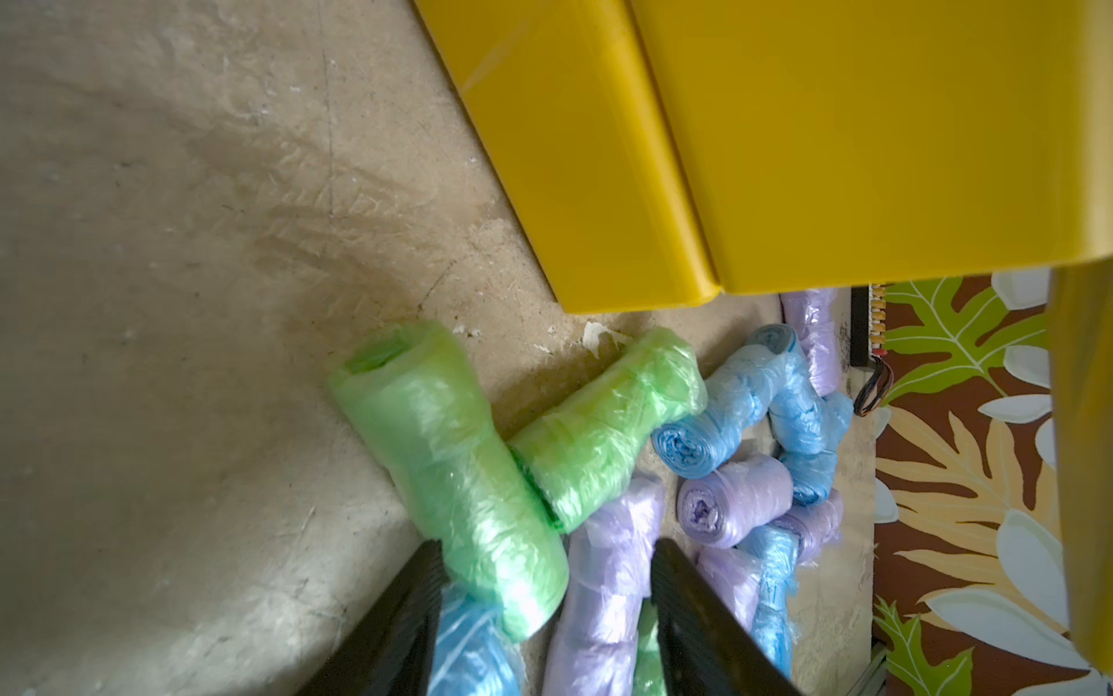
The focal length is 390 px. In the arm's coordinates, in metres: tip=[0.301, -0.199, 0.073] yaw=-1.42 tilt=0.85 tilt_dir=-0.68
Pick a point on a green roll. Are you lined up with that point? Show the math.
Green roll: at (444, 459)
Spot straight below the gripper: (483, 522)
Offset right in the image ~ -0.013 m
Offset up in the image ~ 0.020 m
Image right, in the arm's axes = (cos(yaw), sin(yaw)) = (cos(-1.42), sin(-1.42)) = (0.150, -0.989)
Image up, in the arm's axes = (-sin(yaw), cos(yaw)) = (0.989, 0.150)
Move = offset right * image right + offset up * image up = -0.013 * (0.150, -0.989) + 0.020 * (0.989, 0.150) = (0.018, 0.016) m
Goal = tip + move = (0.301, -0.199) + (0.018, 0.016) = (0.319, -0.183) m
Length of the move = sqrt(0.018**2 + 0.016**2) = 0.024 m
Lined up (within 0.02 m)? 0.024 >= 0.02, so no
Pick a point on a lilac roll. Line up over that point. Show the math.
Lilac roll: at (607, 572)
Spot straight below the gripper: (483, 522)
Offset right in the image ~ 0.061 m
Offset up in the image ~ -0.035 m
Image right, in the arm's axes = (cos(yaw), sin(yaw)) = (cos(-1.42), sin(-1.42)) = (0.150, -0.989)
Image up, in the arm's axes = (-sin(yaw), cos(yaw)) = (0.989, 0.150)
Move = offset right * image right + offset up * image up = 0.061 * (0.150, -0.989) + (-0.035) * (0.989, 0.150) = (-0.025, -0.066) m
Goal = tip + move = (0.301, -0.199) + (-0.025, -0.066) = (0.276, -0.265) m
Length of the move = sqrt((-0.025)**2 + (-0.066)**2) = 0.071 m
Lined up before the move (within 0.02 m)? 0.071 >= 0.02, so no
